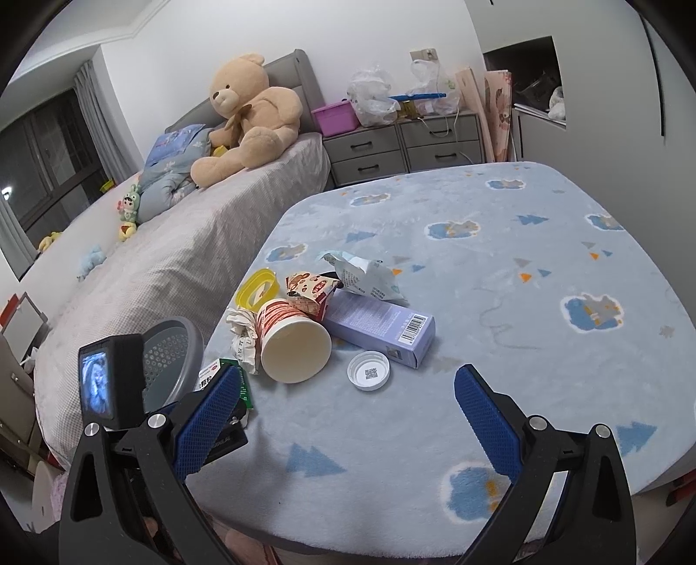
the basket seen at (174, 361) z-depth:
18.3 in
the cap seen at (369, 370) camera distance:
10.1 in
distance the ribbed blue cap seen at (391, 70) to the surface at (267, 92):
not found
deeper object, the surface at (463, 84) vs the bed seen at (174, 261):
the surface at (463, 84)
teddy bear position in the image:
(248, 117)
